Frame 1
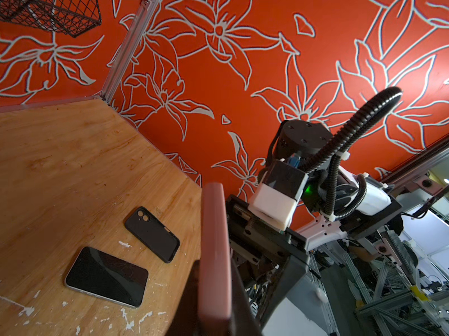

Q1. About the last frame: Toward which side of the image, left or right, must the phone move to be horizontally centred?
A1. right

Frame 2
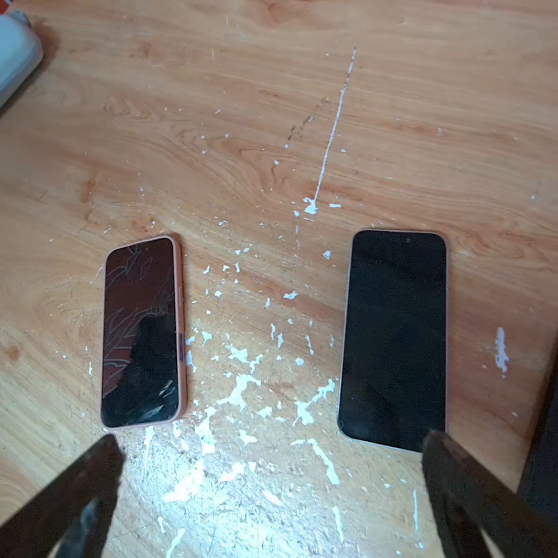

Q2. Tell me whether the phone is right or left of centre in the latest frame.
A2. right

